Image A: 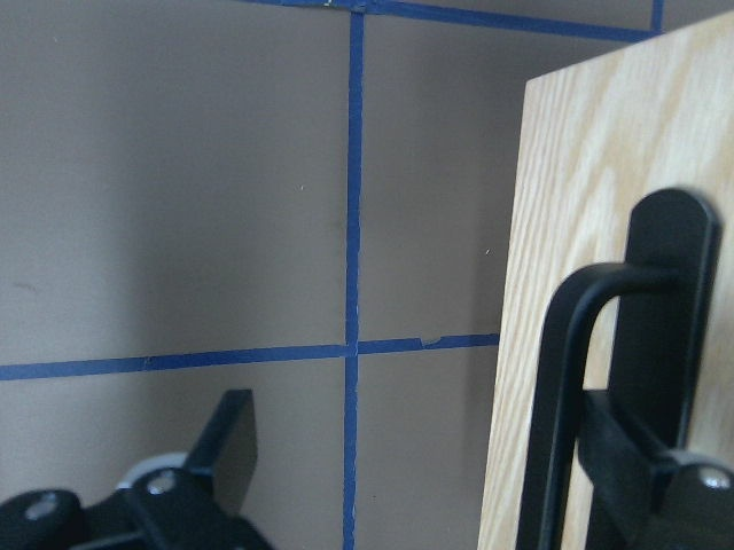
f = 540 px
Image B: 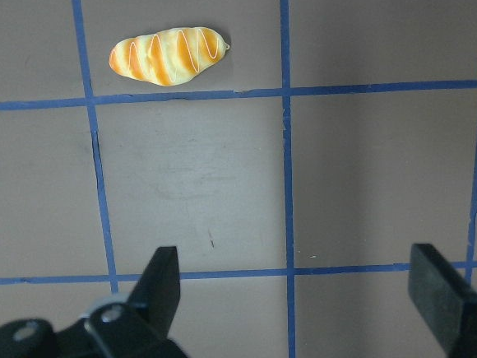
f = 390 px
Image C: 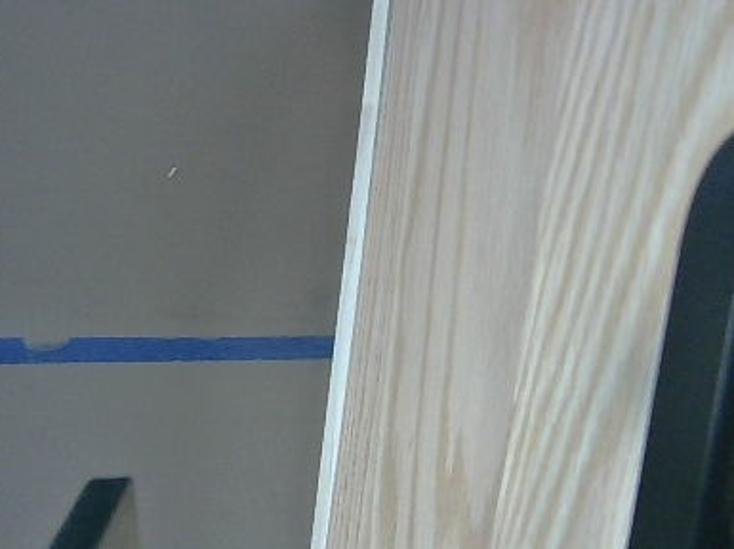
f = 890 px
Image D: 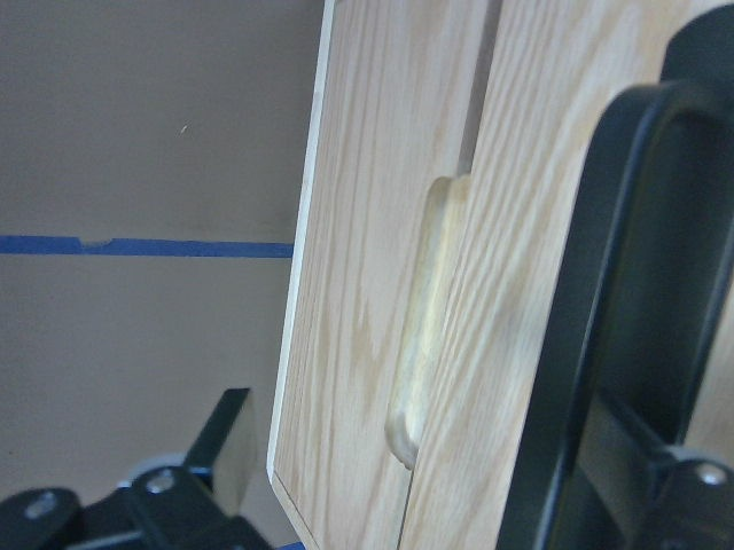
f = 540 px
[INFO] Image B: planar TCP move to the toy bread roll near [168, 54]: Left: 128 millimetres, then up: 96 millimetres.
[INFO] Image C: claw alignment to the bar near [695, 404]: Right: 40 millimetres, then up: 28 millimetres.
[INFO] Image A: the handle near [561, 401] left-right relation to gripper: Right.
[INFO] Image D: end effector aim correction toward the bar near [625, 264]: Right: 44 millimetres, then up: 48 millimetres.
